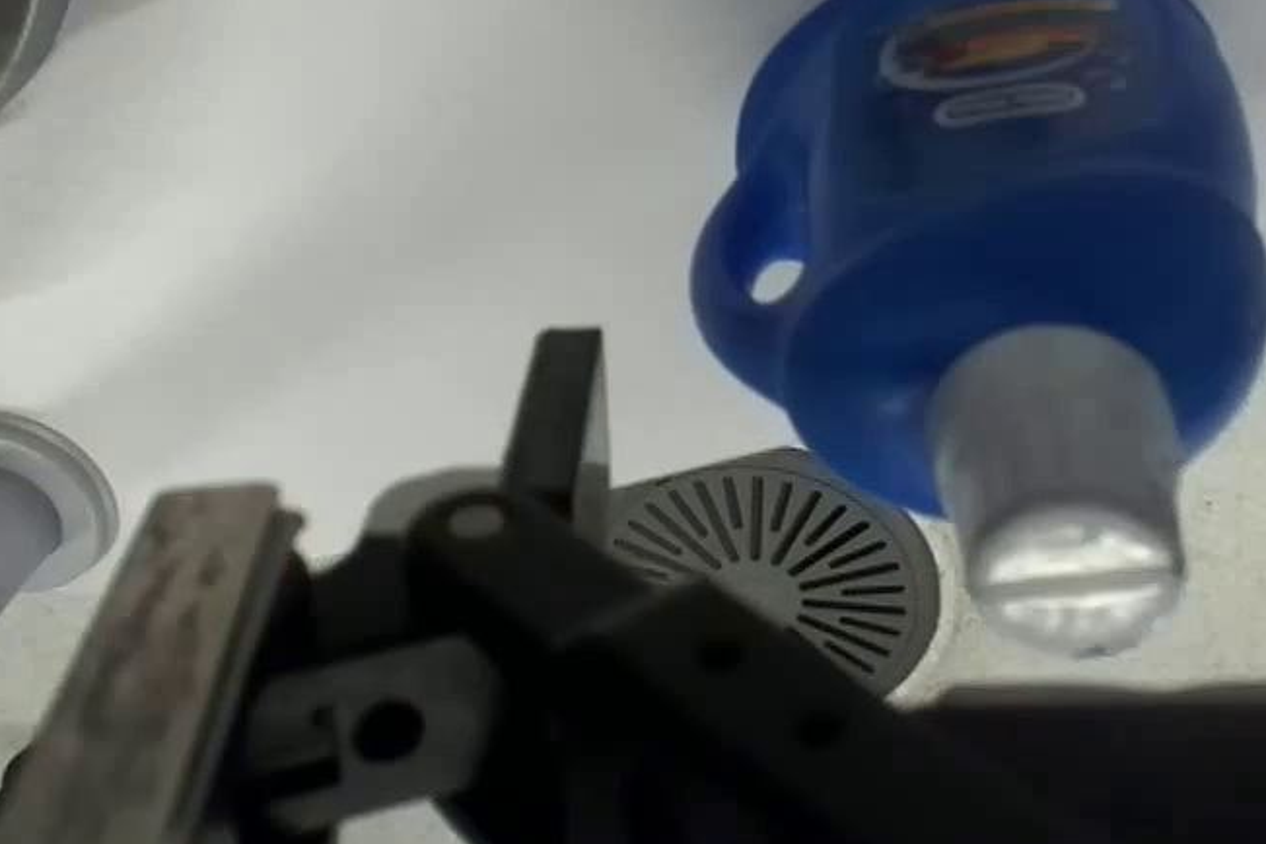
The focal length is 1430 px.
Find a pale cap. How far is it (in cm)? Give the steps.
Position in the image: (1064, 491)
Endpoints: (1019, 328), (1109, 654)
Apparent size = √((1109 − 1019)² + (654 − 328)²) = 338 px
True size ≈ 3.1 cm
Distance from the camera = focal length × true size ÷ apparent size = 1430 × 3.1 ÷ 338 = 13.1 cm
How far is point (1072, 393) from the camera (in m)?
0.131
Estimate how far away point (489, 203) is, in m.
0.257
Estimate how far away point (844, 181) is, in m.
0.167
